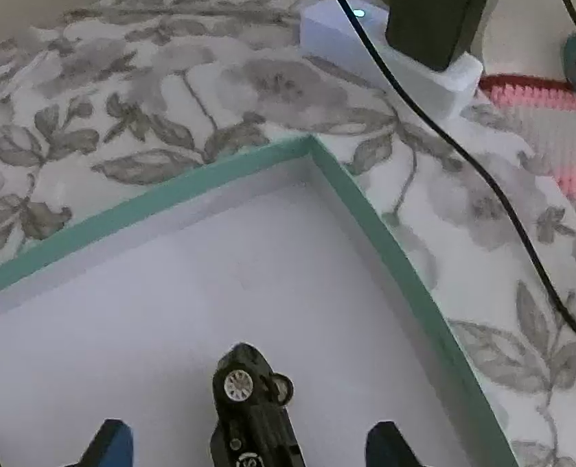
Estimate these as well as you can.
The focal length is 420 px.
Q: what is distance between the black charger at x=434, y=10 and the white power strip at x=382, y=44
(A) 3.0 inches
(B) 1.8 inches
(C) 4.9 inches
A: (B) 1.8 inches
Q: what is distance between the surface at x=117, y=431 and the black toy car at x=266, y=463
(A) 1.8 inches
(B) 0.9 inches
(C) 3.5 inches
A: (A) 1.8 inches
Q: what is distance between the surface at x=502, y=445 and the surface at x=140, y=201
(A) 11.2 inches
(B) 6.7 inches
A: (B) 6.7 inches
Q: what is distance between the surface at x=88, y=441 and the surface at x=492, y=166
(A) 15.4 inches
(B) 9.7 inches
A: (B) 9.7 inches
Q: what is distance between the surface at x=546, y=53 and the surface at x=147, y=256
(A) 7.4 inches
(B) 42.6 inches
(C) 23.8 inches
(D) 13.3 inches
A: (D) 13.3 inches
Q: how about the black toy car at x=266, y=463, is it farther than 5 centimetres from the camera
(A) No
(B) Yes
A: (B) Yes
